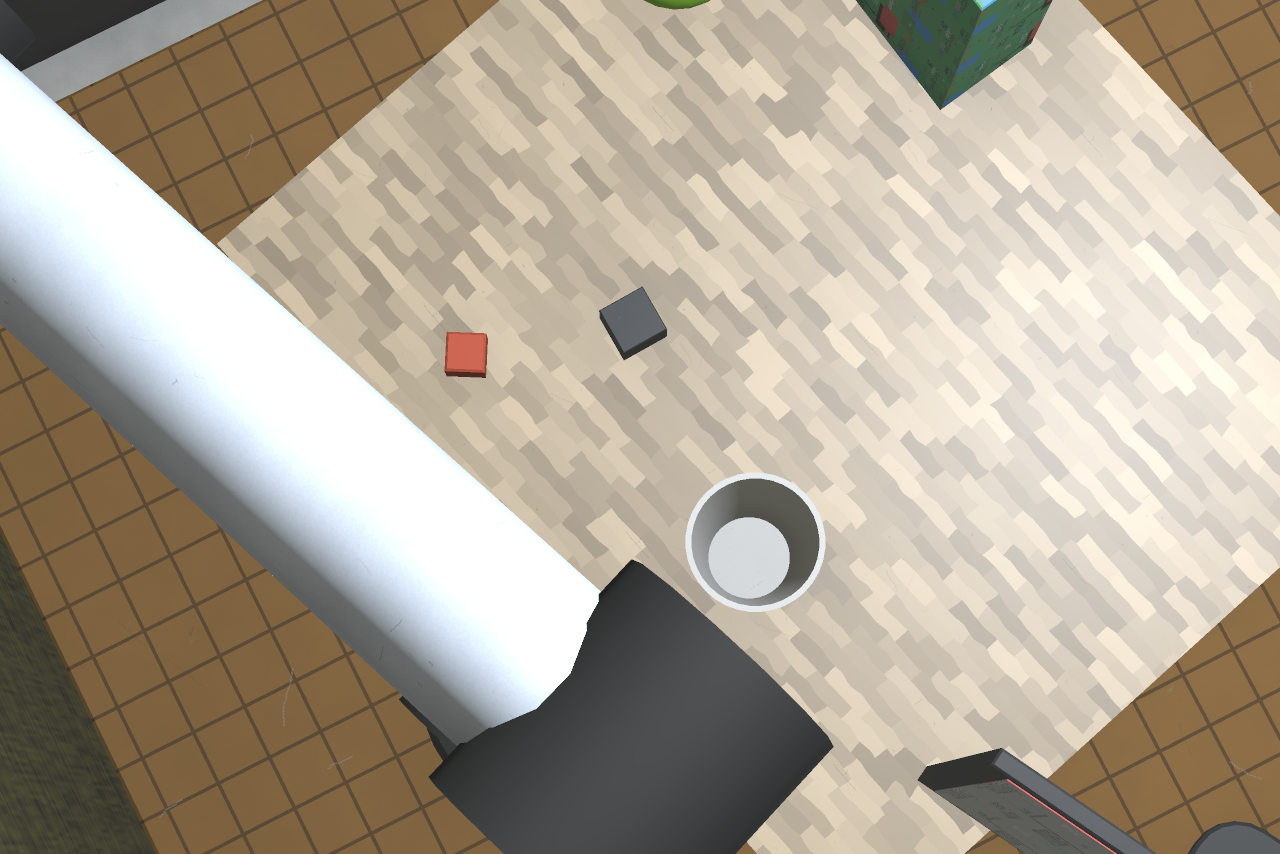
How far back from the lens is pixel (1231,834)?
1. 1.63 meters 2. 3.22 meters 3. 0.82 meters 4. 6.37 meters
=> 1
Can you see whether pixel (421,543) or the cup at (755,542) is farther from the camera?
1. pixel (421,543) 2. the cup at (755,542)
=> 2
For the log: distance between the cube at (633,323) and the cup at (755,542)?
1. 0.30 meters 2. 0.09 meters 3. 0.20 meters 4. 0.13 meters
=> 4
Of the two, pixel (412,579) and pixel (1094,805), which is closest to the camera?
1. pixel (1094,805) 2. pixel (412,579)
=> 2
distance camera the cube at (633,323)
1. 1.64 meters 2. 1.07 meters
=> 1
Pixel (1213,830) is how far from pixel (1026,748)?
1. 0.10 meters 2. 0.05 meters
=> 1
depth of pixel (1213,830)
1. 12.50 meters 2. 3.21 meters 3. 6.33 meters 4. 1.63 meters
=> 4
